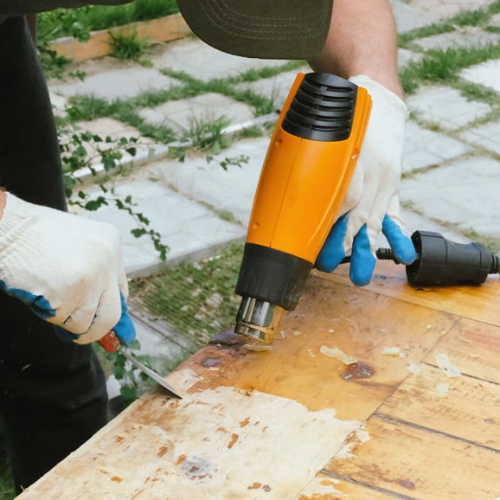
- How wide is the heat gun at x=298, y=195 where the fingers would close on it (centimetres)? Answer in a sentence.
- From the image, the width of the heat gun at x=298, y=195 is estimated at 7.6 centimeters.
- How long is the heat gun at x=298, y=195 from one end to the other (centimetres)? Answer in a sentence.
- The longest side of the heat gun at x=298, y=195 is approximately 24.4 centimeters.
